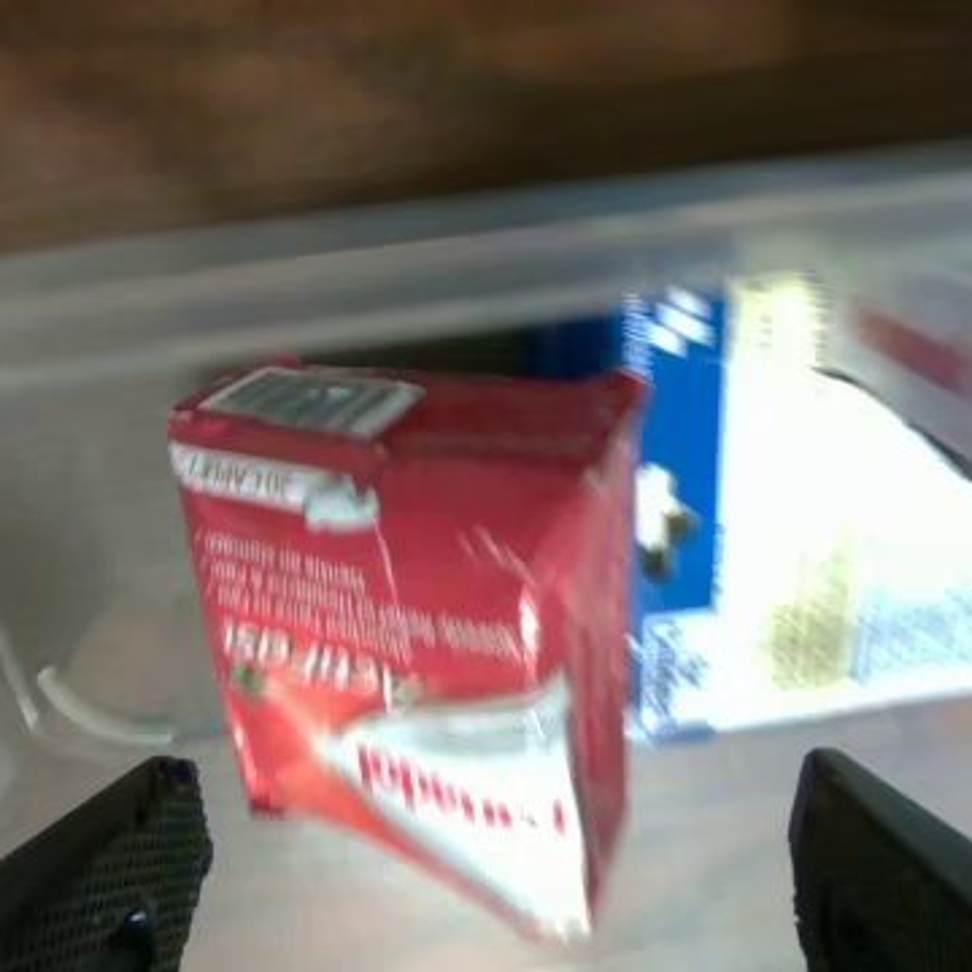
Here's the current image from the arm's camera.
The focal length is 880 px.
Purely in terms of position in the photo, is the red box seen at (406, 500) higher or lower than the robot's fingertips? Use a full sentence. In the photo, the red box seen at (406, 500) appears higher than the robot's fingertips.
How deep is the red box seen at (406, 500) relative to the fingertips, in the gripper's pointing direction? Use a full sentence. Only counting the approach direction, the red box seen at (406, 500) is forward of the fingertip plane by 3.7 centimeters.
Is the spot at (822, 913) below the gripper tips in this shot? Yes.
